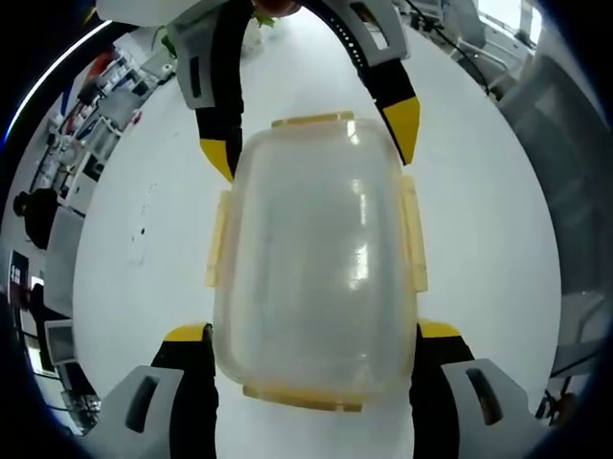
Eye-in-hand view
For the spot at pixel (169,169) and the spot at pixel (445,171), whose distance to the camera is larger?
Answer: the spot at pixel (169,169)
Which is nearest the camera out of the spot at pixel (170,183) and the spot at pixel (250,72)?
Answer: the spot at pixel (170,183)
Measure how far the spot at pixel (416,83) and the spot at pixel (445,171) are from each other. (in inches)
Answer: 7 in
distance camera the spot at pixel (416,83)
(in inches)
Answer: 9 in
